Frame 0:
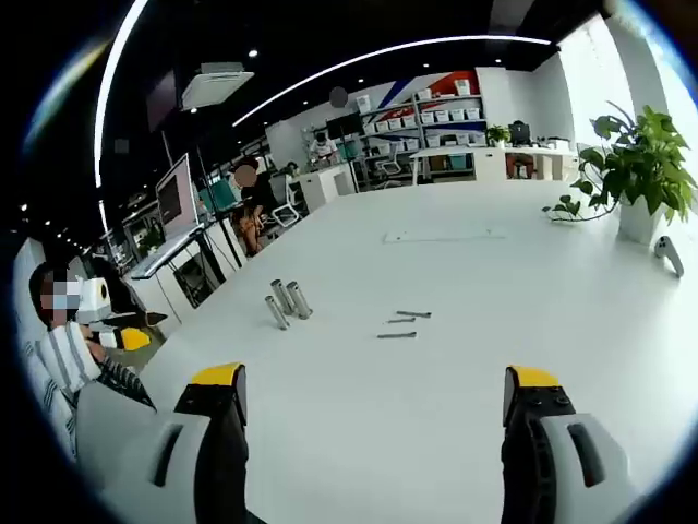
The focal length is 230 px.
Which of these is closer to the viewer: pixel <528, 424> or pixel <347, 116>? pixel <528, 424>
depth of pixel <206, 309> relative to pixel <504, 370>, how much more 0.9 ft
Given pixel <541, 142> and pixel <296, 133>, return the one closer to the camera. pixel <541, 142>
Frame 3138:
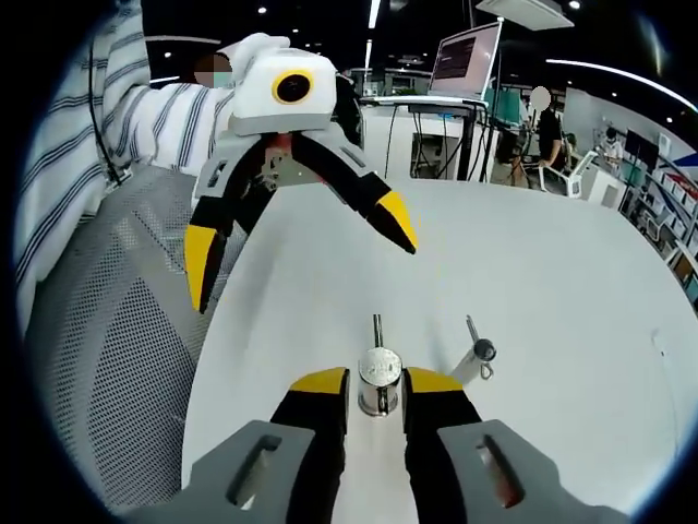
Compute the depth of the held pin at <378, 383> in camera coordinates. 0.3 ft
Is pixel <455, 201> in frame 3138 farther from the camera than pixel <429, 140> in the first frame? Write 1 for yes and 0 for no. 0
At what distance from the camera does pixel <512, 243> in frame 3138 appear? 0.9 ft
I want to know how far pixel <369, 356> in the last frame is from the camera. 0.3 ft
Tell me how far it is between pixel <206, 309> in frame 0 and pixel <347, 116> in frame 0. 12.7 ft
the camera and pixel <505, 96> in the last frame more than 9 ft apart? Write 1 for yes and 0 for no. 0
